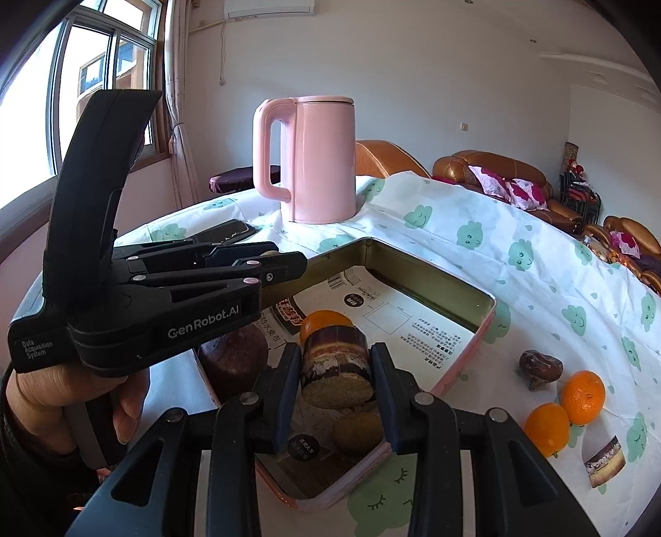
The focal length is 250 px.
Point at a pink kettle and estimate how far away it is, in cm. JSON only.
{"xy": [317, 133], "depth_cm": 33.6}
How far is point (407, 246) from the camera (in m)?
0.322
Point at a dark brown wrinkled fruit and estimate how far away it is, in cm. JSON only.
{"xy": [540, 368], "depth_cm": 14.0}
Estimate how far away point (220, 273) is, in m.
0.110
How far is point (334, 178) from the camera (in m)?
0.385
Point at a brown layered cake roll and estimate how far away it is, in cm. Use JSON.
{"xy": [336, 379], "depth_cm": 9.9}
